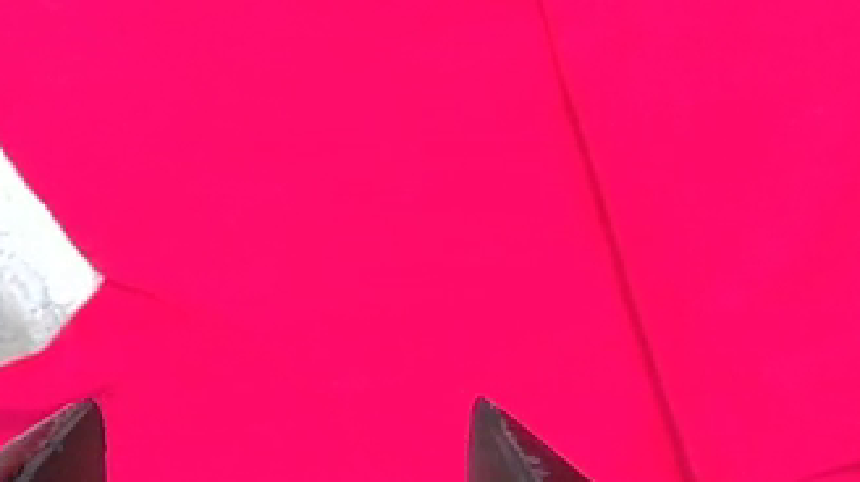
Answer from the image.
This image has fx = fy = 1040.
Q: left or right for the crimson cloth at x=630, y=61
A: I'd say right.
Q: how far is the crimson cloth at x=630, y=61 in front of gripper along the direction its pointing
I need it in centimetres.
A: Still 15.6 centimetres.
